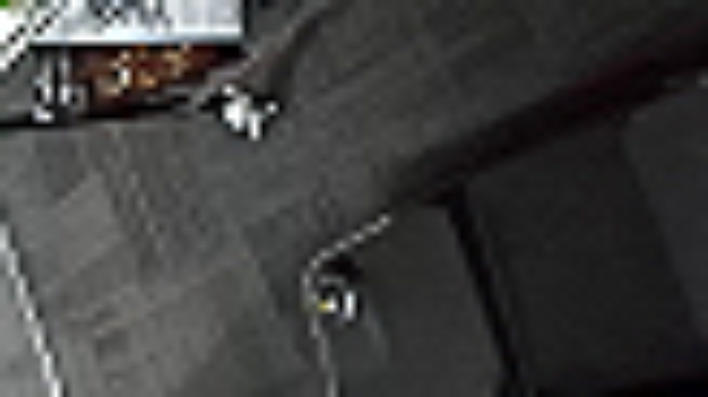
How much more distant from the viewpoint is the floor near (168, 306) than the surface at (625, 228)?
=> 78 centimetres.
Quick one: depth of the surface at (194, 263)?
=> 141 centimetres.
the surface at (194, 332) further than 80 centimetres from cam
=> Yep.
